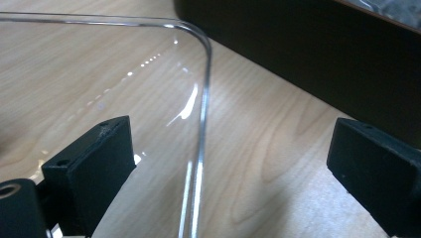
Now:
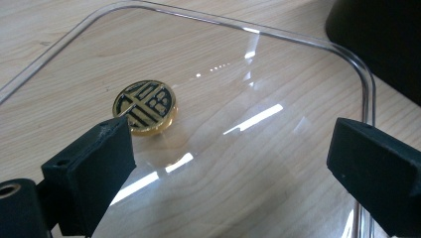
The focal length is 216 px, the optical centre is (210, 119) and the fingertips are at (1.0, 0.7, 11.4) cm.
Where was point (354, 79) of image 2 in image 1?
[198, 50]
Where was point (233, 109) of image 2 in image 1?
[81, 106]
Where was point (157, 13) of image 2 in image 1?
out of view
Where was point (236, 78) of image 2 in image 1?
[84, 74]
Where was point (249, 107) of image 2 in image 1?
[95, 100]
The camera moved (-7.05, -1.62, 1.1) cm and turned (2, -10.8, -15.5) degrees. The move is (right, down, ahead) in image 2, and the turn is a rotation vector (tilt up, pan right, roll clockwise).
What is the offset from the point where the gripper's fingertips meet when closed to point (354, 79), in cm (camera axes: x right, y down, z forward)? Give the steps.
Same point in image 1: (198, 50)
Lens distortion: small
Corrected for the turn = (198, 50) rotated by (-2, 10.8, 15.5) degrees = (256, 62)
Disparity in x = 256 - 354 = -98 px
Pixels from centre = 256 - 210 = 46 px
Depth = (focal length * move right - pixels from centre * move ahead) / disparity = (216 * (-7.05) - 46 * 1.1) / (-98) = (-1522.8 - 50.6) / (-98) = -1573.4 / (-98) = 16.1 cm
Right of the camera = (x - centre x) * depth / focal length = (354 - 210) * 16.1 / 216 = 10.7 cm
Down from the camera = (y - centre y) * depth / focal length = (79 - 119) * 16.1 / 216 = -3.0 cm
Offset = (right, down, depth) - fingertips = (10.7, -3.0, 16.1) - (1.0, 0.7, 11.4) = (9.7, -3.7, 4.7) cm
Between the fingers? no
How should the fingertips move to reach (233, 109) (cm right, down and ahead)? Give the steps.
Same point in image 1: (81, 106)
Lens distortion: small
Corrected for the turn = (81, 106) rotated by (-2, 10.8, 15.5) degrees = (137, 88)
Disparity in x = 137 - 233 = -96 px
Pixels from centre = 137 - 210 = -73 px
Depth = (focal length * move right - pixels from centre * move ahead) / disparity = (216 * (-7.05) - (-73) * 1.1) / (-96) = (-1522.8 - (-80.3)) / (-96) = -1442.5 / (-96) = 15.0 cm
Right of the camera = (x - centre x) * depth / focal length = (233 - 210) * 15.0 / 216 = 1.6 cm
Down from the camera = (y - centre y) * depth / focal length = (109 - 119) * 15.0 / 216 = -0.7 cm
Offset = (right, down, depth) - fingertips = (1.6, -0.7, 15.0) - (1.0, 0.7, 11.4) = (0.6, -1.4, 3.6) cm
Between the fingers? no
